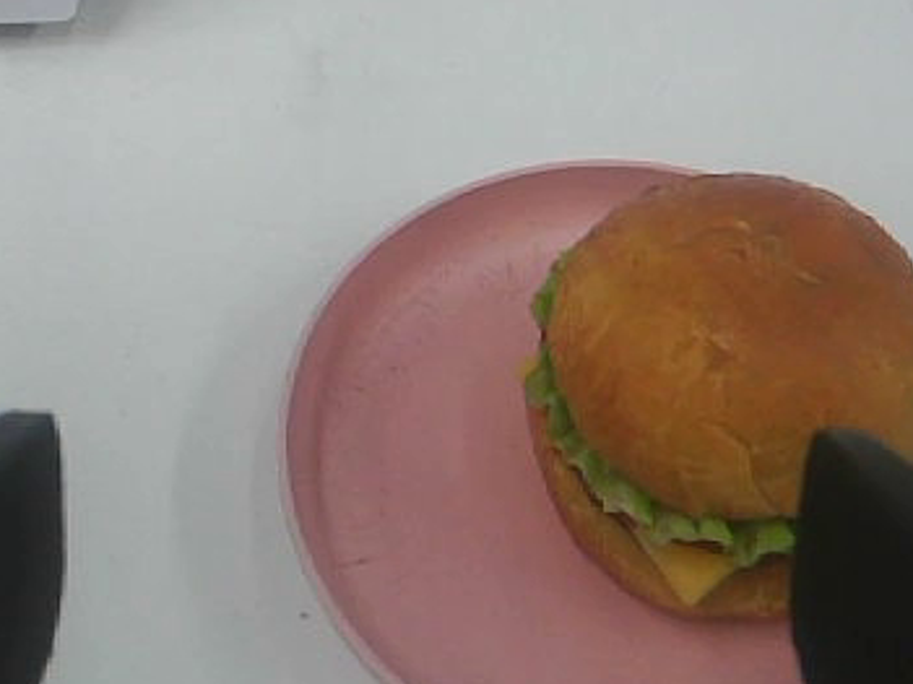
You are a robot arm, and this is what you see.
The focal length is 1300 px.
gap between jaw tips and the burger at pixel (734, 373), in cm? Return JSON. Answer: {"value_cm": 20.5}
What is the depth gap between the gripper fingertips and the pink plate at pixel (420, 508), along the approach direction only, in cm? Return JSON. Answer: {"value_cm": 22.8}
